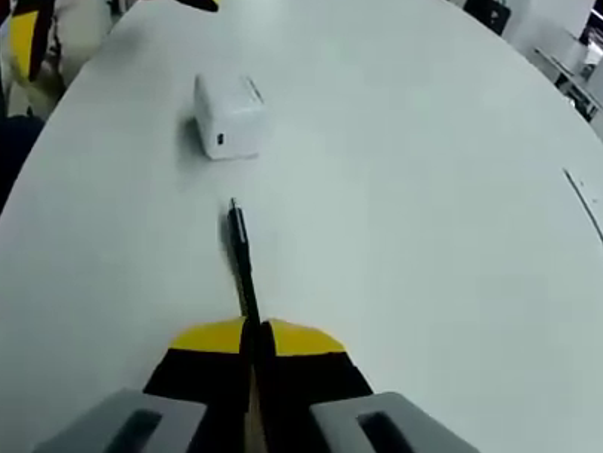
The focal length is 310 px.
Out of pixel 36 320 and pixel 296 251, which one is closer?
pixel 36 320

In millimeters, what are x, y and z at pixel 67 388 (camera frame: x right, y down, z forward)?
(-89, 71, 88)

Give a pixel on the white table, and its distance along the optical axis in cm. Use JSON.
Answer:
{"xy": [432, 165], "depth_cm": 23.0}

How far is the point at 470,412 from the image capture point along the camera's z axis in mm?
126

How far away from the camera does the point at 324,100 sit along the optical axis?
0.242m

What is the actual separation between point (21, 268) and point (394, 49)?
18.10 inches

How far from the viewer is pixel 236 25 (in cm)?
30.0

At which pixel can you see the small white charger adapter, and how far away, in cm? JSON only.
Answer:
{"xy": [230, 112], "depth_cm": 15.1}

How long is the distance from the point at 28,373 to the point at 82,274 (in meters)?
0.056

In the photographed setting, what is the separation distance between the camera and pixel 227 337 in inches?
3.83

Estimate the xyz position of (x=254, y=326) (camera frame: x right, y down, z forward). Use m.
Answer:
(-0.018, 0.042, 0.125)

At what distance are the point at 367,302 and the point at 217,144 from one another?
0.374 feet

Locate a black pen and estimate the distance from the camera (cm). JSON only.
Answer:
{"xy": [239, 254], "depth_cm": 13.9}

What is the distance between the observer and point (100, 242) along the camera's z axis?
128 millimetres

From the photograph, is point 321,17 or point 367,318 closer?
point 367,318

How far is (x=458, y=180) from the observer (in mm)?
228

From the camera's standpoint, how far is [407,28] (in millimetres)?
476

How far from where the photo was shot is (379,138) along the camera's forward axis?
23.0 centimetres

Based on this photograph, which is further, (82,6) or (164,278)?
(82,6)

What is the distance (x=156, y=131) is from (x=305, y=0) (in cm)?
41.7
